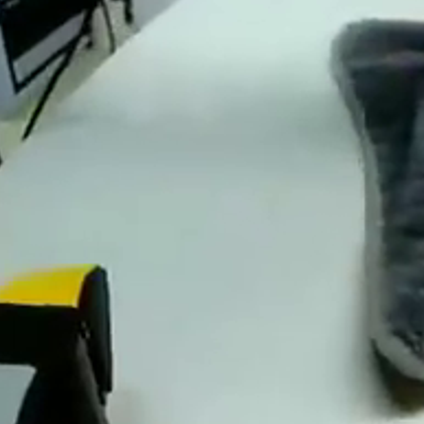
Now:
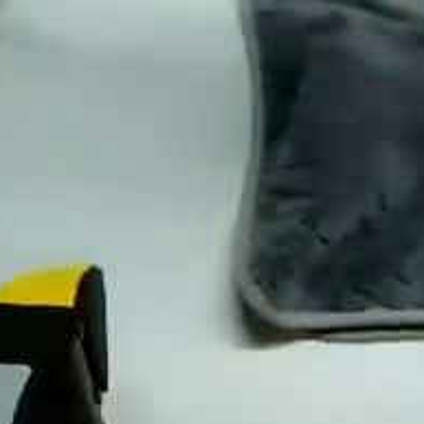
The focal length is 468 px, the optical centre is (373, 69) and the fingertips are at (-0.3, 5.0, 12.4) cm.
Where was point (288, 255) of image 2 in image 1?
out of view
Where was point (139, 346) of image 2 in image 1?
[265, 423]
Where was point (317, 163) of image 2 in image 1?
out of view
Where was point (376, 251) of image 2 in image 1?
out of view
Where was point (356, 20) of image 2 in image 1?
out of view
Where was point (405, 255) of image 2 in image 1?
out of view
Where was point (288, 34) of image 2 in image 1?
[391, 86]
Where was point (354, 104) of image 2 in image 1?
out of view
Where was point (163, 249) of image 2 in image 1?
[277, 310]
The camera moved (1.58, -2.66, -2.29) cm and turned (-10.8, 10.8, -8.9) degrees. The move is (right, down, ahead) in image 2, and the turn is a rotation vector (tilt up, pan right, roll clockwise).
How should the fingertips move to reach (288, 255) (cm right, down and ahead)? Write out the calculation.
Match in image 1: out of view, so can't triangulate
Depth: about 17.8 cm
Right of the camera: about -3.5 cm
Down from the camera: about 7.6 cm
Offset = (right, down, depth) - fingertips = (-3.5, 7.6, 17.8) - (-0.3, 5.0, 12.4) = (-3.2, 2.6, 5.4) cm
Would the fingertips close on that exact spot? no
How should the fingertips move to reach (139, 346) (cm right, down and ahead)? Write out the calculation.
Match in image 1: (265, 423)
Lens distortion: large, but it has little effect on this depth
Without the rotation = (265, 423) rotated by (10.8, -10.8, 8.9) degrees = (139, 294)
Disparity in y = 294 - 346 = -52 px
Pixels from centre = 294 - 69 = 225 px
Depth = (focal length * move down - pixels from centre * move ahead) / disparity = (468 * (-2.66) - 225 * (-2.29)) / (-52) = (-1244.88 - (-515.25)) / (-52) = -729.63 / (-52) = 14.0 cm
Right of the camera: about -9.0 cm
Down from the camera: about 10.6 cm
Offset = (right, down, depth) - fingertips = (-9.0, 10.6, 14.0) - (-0.3, 5.0, 12.4) = (-8.7, 5.6, 1.6) cm
Would the fingertips close on that exact spot? no
